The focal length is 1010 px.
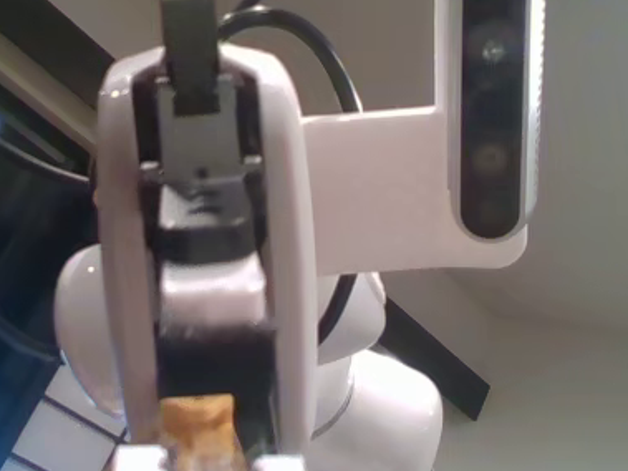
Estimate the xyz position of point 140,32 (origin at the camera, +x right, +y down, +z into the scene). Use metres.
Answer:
(-0.500, -0.584, 2.887)

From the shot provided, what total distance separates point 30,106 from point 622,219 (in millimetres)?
1758

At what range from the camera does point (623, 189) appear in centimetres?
286.6

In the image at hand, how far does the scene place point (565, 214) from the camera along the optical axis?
122.08 inches

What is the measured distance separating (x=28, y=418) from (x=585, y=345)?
6.495 feet

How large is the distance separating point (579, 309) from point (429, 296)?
1.704 feet

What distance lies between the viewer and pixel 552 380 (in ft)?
11.924

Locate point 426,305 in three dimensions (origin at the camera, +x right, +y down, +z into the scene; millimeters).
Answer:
(411, 258, 3750)

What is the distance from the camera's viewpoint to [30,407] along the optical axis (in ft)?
8.713

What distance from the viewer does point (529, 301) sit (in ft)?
12.079

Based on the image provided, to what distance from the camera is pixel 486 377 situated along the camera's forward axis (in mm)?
3826

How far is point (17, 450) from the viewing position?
259.4 cm

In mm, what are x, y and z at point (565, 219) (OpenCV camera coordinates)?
(752, -47, 3119)

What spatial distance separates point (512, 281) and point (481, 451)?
0.613 m

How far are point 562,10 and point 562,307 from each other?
149.8cm

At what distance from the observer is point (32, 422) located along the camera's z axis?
2623 mm

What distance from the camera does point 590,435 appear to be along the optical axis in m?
3.404

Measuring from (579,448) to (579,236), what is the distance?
732mm
